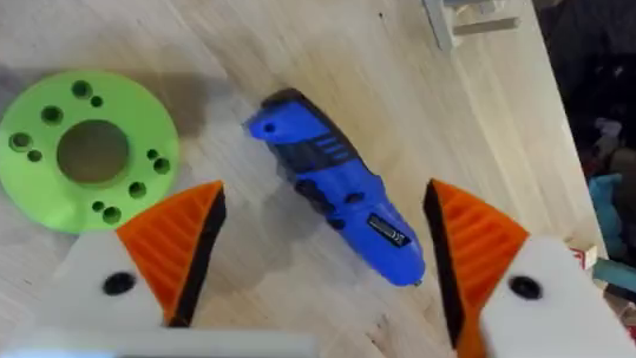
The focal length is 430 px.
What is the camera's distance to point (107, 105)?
0.23 metres

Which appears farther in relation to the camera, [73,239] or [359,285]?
[359,285]

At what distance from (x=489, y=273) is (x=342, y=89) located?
0.759ft

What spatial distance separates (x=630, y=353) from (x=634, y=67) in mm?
2771

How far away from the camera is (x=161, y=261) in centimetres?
13.0

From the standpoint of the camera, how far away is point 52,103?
0.694 ft

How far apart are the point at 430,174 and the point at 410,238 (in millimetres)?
96

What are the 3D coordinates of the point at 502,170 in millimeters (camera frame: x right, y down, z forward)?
(201, -9, 475)

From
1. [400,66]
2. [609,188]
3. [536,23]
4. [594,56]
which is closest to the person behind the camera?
[400,66]

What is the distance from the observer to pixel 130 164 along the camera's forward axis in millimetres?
241

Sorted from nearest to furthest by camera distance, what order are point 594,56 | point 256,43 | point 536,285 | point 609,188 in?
point 536,285 → point 256,43 → point 609,188 → point 594,56

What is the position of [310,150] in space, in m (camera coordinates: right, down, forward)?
(-0.005, -0.019, 0.288)

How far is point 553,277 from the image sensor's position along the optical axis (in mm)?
123

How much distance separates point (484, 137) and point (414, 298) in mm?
178

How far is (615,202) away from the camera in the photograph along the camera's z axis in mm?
2054

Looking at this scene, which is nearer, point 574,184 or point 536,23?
point 536,23

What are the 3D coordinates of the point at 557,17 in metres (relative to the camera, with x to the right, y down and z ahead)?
(1.135, -0.769, 2.056)

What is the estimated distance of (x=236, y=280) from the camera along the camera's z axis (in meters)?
0.31

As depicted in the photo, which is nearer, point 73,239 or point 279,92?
point 73,239

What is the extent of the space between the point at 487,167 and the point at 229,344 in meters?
0.42

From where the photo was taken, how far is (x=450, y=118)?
0.41m

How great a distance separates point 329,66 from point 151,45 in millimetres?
130

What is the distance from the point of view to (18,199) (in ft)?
0.69
